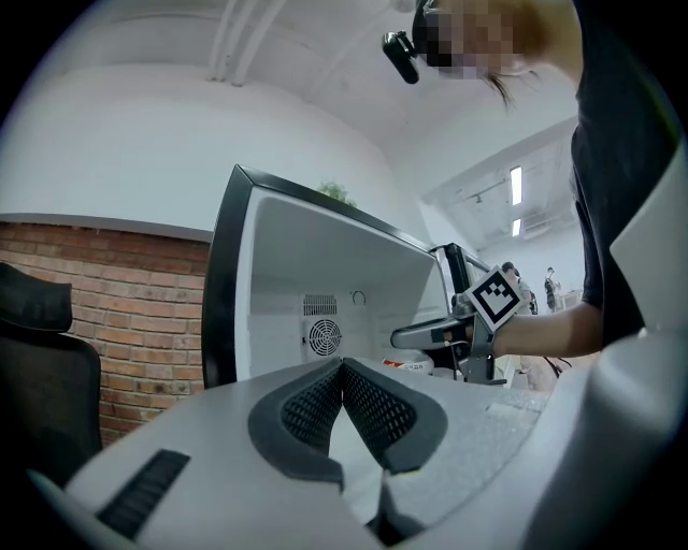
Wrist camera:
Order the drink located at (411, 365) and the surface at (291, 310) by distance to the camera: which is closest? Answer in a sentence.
The drink located at (411, 365) is nearer.

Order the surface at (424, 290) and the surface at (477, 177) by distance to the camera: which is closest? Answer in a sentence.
The surface at (424, 290) is nearer.

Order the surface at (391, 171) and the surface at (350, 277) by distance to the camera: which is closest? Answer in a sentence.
The surface at (350, 277) is nearer.

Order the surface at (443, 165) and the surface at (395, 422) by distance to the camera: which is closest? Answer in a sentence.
The surface at (395, 422) is nearer.

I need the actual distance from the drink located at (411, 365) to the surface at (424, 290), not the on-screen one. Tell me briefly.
Estimated: 19.6 cm.

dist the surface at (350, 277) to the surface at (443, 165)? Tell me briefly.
Estimated: 157.6 cm.

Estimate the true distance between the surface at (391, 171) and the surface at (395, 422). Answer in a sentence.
They're about 210.6 cm apart.

